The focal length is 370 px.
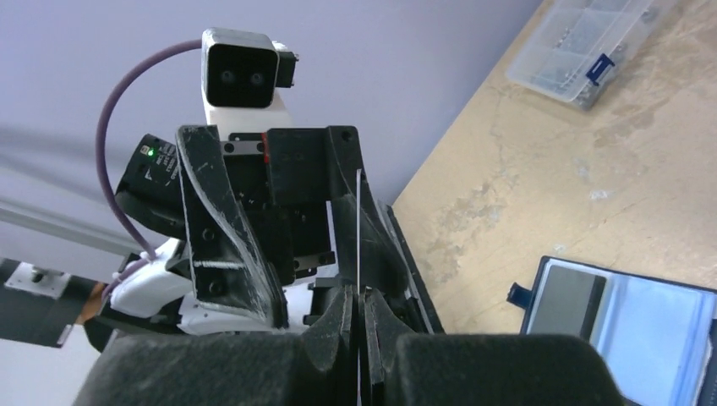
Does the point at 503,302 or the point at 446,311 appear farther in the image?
the point at 446,311

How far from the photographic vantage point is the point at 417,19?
588mm

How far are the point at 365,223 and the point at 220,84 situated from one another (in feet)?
0.41

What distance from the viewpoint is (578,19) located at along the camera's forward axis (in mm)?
435

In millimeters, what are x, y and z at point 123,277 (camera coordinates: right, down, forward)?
(-306, 88, 460)

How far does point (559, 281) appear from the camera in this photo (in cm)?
36.1

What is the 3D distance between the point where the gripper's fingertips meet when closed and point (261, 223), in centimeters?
10.5

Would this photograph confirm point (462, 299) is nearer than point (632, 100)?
No

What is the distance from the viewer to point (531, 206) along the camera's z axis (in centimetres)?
44.4

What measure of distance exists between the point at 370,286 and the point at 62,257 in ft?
2.65

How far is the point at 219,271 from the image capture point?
8.06 inches

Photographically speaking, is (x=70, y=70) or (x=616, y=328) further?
(x=70, y=70)

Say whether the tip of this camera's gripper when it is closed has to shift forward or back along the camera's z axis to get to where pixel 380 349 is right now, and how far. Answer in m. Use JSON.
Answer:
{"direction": "back", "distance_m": 0.070}

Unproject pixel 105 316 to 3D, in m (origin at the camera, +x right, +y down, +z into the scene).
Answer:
(-0.328, 0.138, 0.459)

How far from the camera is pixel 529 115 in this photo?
19.87 inches

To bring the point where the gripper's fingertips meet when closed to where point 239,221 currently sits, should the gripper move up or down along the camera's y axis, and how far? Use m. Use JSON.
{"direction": "up", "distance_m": 0.029}

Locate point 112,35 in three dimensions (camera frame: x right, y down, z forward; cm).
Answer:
(-37.3, -25.2, 53.4)

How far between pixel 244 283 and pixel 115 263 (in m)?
0.73

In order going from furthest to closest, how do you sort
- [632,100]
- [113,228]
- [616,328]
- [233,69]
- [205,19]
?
[113,228], [205,19], [632,100], [616,328], [233,69]

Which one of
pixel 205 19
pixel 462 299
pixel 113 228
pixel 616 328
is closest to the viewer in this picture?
pixel 616 328

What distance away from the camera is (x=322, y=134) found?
9.72 inches

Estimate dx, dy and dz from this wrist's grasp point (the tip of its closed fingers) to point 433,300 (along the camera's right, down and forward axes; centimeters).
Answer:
(10.2, 10.0, 38.6)

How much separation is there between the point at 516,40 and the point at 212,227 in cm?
59.6

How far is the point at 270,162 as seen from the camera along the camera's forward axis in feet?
0.76

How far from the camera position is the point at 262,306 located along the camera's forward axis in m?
0.16

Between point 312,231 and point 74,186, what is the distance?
0.63 m

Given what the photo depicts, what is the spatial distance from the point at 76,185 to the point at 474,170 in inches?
27.14
